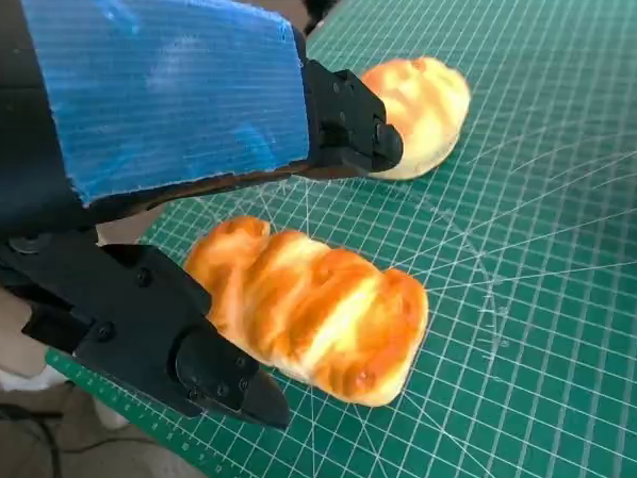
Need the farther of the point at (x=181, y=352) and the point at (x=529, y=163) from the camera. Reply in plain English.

Measured from the camera, the farther of the point at (x=181, y=352) and the point at (x=529, y=163) is the point at (x=529, y=163).

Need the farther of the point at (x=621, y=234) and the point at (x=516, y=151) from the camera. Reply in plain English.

Measured from the camera, the farther of the point at (x=621, y=234) and the point at (x=516, y=151) is the point at (x=516, y=151).

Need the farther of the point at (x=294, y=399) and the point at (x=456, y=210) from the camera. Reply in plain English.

Measured from the camera, the farther of the point at (x=294, y=399) and the point at (x=456, y=210) is the point at (x=456, y=210).

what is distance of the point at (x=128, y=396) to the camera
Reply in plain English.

Along the camera's viewing axis, the point at (x=128, y=396) is 8.0 inches out.

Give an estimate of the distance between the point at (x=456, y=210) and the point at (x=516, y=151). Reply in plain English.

The segment joining the point at (x=456, y=210) and the point at (x=516, y=151) has a length of 2.2 inches.

